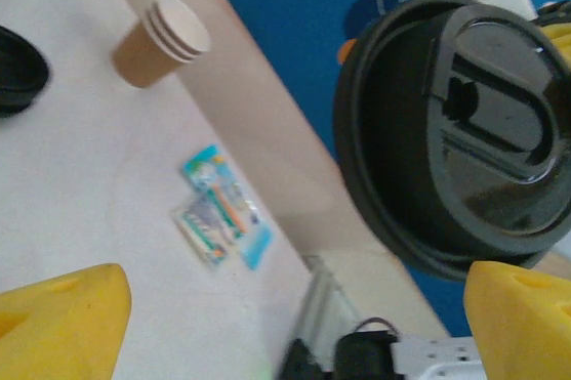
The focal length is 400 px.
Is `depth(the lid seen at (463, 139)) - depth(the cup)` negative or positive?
negative
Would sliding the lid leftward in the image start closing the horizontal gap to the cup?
yes
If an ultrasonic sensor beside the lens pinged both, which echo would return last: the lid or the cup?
the cup
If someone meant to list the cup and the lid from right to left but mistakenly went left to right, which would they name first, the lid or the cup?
the cup
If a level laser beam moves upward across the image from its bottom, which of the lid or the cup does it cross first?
the lid
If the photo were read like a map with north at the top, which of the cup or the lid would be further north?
the cup
